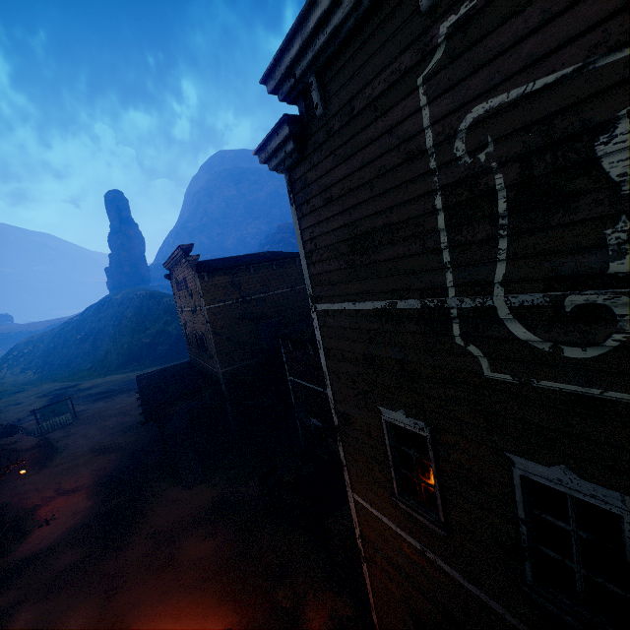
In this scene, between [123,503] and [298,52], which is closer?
[298,52]

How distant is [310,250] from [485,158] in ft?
10.8

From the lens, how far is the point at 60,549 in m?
13.9

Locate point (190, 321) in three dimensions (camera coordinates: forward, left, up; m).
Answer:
(23.38, 9.24, -0.47)

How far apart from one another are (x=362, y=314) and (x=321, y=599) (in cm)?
984

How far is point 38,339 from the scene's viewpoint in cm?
7538

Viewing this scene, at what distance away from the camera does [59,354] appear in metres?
67.8

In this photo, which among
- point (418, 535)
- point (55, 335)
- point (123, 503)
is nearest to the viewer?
point (418, 535)

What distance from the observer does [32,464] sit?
22.8m

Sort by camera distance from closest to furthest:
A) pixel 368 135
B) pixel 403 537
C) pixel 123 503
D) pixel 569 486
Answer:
pixel 569 486
pixel 368 135
pixel 403 537
pixel 123 503

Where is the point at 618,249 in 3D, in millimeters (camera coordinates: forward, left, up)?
(2322, -2239, 483)

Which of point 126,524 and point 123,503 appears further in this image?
point 123,503

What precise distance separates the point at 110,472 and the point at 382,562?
20328 mm

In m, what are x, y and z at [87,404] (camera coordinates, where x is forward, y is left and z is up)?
(37.28, 26.97, -10.54)

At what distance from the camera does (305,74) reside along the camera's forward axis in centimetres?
459

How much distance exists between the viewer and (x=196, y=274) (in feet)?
61.0

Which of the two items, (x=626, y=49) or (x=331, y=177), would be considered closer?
(x=626, y=49)

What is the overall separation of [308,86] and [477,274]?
12.5 ft

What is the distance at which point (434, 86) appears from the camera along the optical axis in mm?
3174

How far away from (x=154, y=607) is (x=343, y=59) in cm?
1548

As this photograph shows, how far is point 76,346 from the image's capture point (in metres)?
67.9

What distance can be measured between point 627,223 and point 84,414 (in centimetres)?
4227

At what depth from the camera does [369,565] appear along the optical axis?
6691 mm
